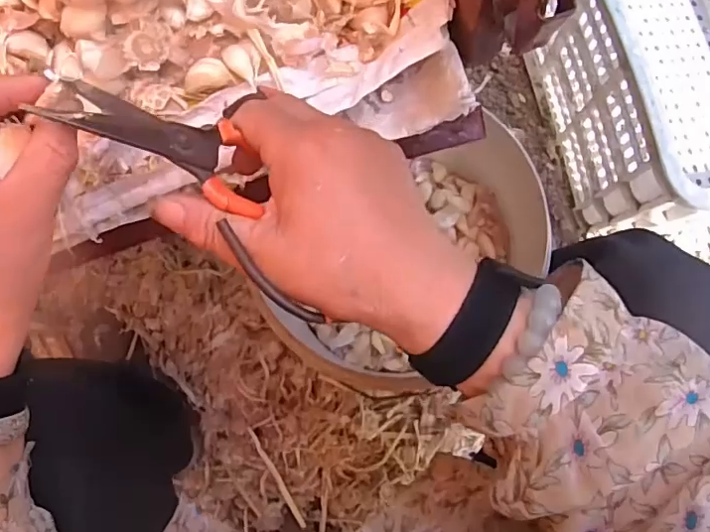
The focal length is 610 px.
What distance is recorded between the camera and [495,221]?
0.634 metres

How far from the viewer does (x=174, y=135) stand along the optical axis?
24.5 cm

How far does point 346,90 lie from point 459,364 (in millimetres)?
169

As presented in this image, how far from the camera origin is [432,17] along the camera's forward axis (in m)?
0.322

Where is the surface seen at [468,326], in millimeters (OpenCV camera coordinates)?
(47, 24, 248)

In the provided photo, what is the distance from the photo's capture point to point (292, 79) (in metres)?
0.343

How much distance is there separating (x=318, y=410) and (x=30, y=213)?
20.50 inches

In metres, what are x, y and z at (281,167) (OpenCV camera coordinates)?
(-0.030, -0.041, 0.252)

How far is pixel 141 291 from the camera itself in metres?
0.694

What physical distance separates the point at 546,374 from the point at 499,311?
0.033 metres

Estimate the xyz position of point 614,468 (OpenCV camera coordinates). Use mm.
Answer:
(108, 75, 220)

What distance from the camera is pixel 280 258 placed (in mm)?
249

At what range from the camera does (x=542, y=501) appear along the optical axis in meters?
0.238

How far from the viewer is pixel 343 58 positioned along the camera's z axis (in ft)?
1.126

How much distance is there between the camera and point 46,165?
0.209 m
